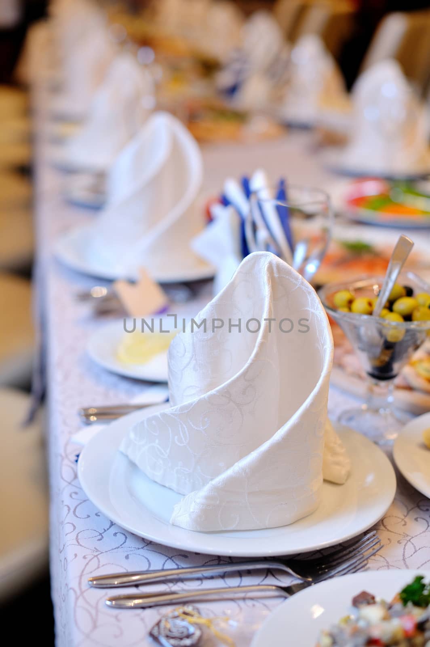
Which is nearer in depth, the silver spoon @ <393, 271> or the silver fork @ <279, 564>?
the silver fork
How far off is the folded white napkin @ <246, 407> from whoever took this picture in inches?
28.1 inches
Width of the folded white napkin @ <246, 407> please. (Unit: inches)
5.0 inches
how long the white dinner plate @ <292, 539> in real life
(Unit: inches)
8.5 inches
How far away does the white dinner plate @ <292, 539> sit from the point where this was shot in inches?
27.3 inches
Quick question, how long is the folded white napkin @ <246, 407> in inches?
7.7 inches
